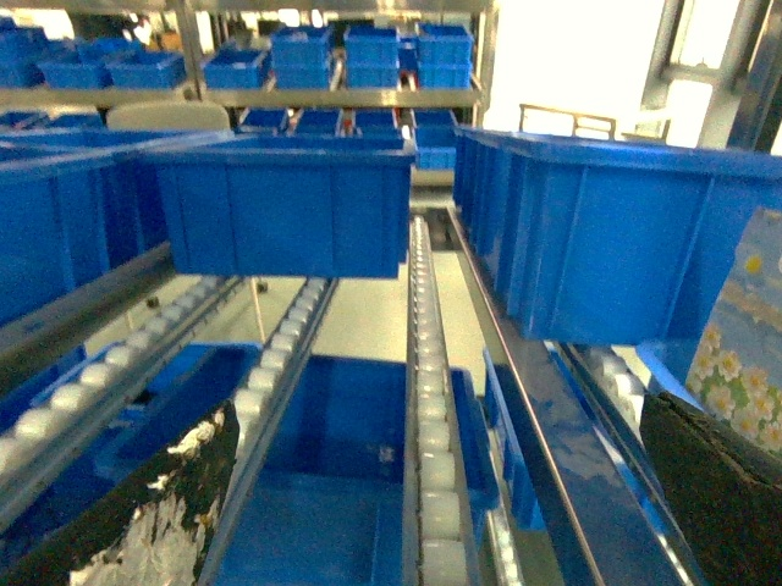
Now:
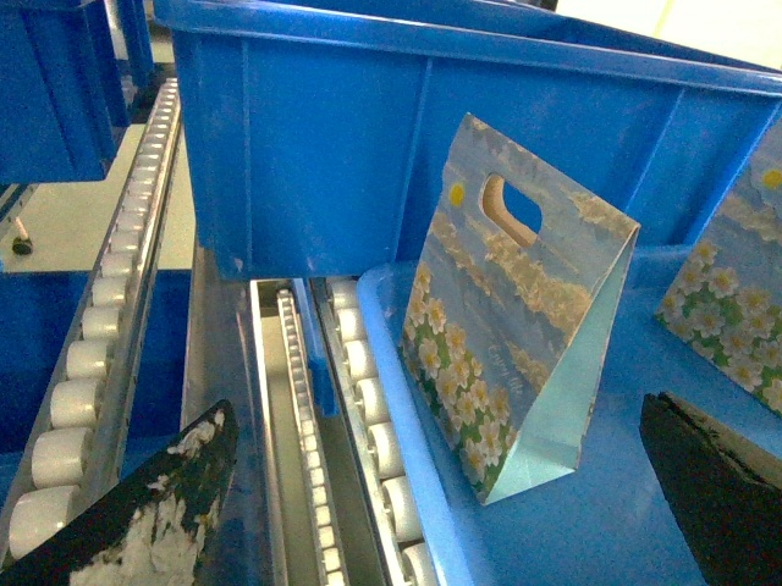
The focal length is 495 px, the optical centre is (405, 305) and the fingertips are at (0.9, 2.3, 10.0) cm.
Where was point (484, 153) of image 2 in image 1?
[779, 232]
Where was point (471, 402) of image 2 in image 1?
[778, 430]
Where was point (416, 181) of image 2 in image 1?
[691, 271]
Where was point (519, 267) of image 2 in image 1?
out of view
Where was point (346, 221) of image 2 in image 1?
[626, 301]
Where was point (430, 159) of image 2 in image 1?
[702, 253]
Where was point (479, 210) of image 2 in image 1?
[779, 272]
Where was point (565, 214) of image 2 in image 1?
out of view
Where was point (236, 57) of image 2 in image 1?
[576, 179]
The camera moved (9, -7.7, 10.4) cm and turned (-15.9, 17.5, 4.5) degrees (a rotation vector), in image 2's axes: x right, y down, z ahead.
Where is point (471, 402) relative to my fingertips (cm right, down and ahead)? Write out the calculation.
In image 1: (778, 430)
Lens distortion: small
Corrected for the turn = (778, 430) rotated by (15.9, -17.5, -4.5) degrees = (577, 262)
Disparity in y = 262 − 402 = -140 px
Pixels from centre = 262 − 305 = -43 px
Depth = (focal length × move down − pixels from centre × move ahead) / disparity = (495 × (-7.7) − (-43) × 10.4) / (-140) = (-3811.5 − (-447.2)) / (-140) = -3364.3 / (-140) = 24.0 cm
Right of the camera = (x − centre x) × depth / focal length = (471 − 405) × 24.0 / 495 = 3.2 cm
Down from the camera = (y − centre y) × depth / focal length = (402 − 305) × 24.0 / 495 = 4.7 cm
Offset = (right, down, depth) − fingertips = (3.2, 4.7, 24.0) − (0.9, 2.3, 10.0) = (2.3, 2.4, 14.0) cm
Between the fingers? no
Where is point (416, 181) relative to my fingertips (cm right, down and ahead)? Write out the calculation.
In image 1: (691, 271)
Lens distortion: small
Corrected for the turn = (691, 271) rotated by (15.9, -17.5, -4.5) degrees = (517, 122)
Disparity in x = 517 − 416 = 101 px
Pixels from centre = 517 − 405 = 112 px
Depth = (focal length × move right − pixels from centre × move ahead) / disparity = (495 × 9 − 112 × 10.4) / 101 = (4455 − 1164.8) / 101 = 3290.2 / 101 = 32.6 cm
Right of the camera = (x − centre x) × depth / focal length = (416 − 405) × 32.6 / 495 = 0.7 cm
Down from the camera = (y − centre y) × depth / focal length = (181 − 305) × 32.6 / 495 = -8.2 cm
Offset = (right, down, depth) − fingertips = (0.7, -8.2, 32.6) − (0.9, 2.3, 10.0) = (-0.2, -10.5, 22.6) cm
Between the fingers? no
